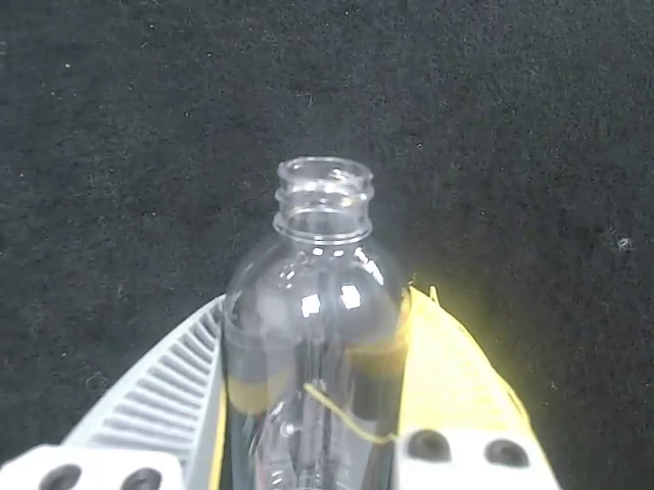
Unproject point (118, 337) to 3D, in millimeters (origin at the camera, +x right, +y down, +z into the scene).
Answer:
(-78, 39, 184)

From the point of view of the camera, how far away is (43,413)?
7.03 inches

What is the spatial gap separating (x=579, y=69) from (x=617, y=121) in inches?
1.39

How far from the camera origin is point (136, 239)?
184 mm

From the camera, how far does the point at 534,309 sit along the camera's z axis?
0.743 ft

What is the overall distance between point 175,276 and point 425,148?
0.127 meters

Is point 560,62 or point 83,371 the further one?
point 560,62

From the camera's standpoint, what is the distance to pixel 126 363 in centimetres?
18.7

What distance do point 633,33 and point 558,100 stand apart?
6.7 centimetres

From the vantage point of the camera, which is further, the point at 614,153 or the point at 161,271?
the point at 614,153

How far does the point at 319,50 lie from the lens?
0.704 feet

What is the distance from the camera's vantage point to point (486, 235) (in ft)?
0.738

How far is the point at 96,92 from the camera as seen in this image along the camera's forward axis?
188 millimetres

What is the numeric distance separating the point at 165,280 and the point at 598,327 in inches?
8.25

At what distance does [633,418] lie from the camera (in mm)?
229

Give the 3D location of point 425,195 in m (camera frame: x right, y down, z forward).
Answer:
(0.051, -0.020, 0.216)

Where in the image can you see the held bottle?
[312, 336]

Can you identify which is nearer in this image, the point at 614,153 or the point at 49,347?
the point at 49,347
